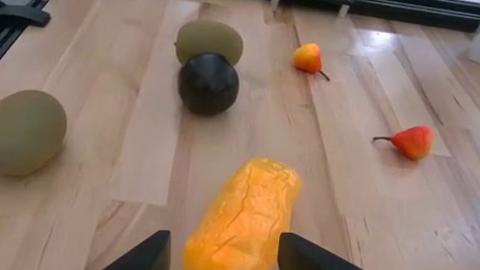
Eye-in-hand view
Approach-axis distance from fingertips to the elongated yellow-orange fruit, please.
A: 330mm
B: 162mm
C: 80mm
C
